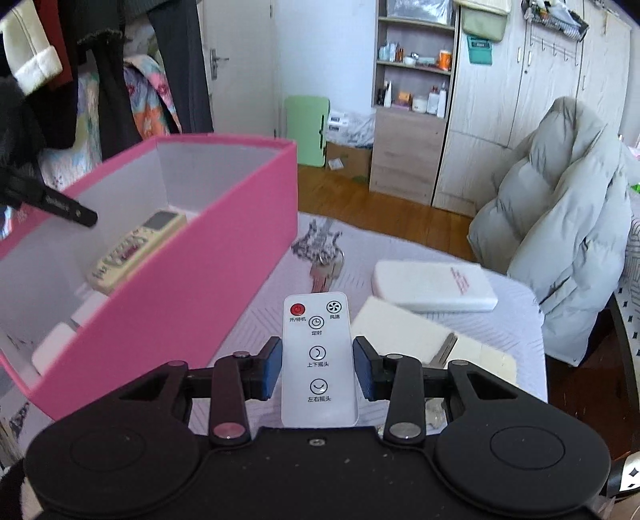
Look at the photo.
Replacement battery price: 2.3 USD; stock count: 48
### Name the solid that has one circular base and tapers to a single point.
A cone

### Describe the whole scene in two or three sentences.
A black gripper is positioned at a white remote over a table with a pale cloth, where a pink box, keys and some white items also sit. Behind the table is a lived-in room with a wooden floor, hanging clothes, a door, pale cabinets and a puffy grey jacket.

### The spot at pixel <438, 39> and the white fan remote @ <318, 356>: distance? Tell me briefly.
The spot at pixel <438, 39> and the white fan remote @ <318, 356> are 200.5 centimeters apart.

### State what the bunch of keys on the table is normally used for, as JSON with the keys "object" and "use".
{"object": "keys", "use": "opening and closing locks"}

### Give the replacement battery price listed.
2.3 USD

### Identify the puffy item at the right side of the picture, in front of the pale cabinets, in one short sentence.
It is a light grey puffer jacket.

